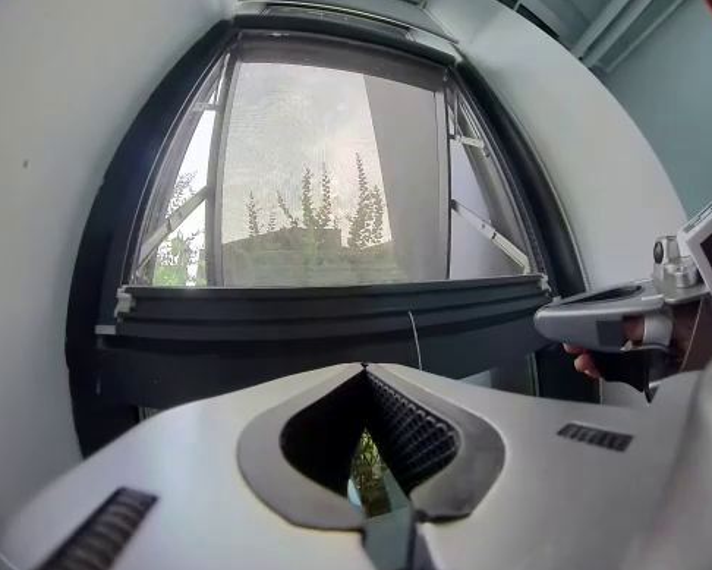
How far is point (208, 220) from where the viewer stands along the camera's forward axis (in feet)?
1.570

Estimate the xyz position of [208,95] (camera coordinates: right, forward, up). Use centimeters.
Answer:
(-35.4, 35.4, 42.3)

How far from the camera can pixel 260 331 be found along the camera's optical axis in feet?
0.719

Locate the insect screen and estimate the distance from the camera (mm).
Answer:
[320, 158], 536 mm

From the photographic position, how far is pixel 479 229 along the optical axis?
0.523 meters

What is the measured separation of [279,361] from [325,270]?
1.297 feet

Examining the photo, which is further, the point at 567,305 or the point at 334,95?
the point at 334,95

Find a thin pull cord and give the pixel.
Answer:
[416,340]

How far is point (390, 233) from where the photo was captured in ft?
2.056

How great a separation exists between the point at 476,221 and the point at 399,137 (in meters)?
0.347

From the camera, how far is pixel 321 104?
50.2cm

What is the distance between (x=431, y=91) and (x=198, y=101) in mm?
703

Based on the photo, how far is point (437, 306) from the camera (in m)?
0.269

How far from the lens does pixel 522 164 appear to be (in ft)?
1.259

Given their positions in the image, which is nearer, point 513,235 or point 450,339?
point 450,339

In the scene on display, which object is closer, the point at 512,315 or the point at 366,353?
the point at 366,353

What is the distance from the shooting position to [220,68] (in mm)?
352

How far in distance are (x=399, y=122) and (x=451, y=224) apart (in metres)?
0.363

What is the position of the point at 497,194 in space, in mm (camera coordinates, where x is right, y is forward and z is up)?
(355, 464, 221)
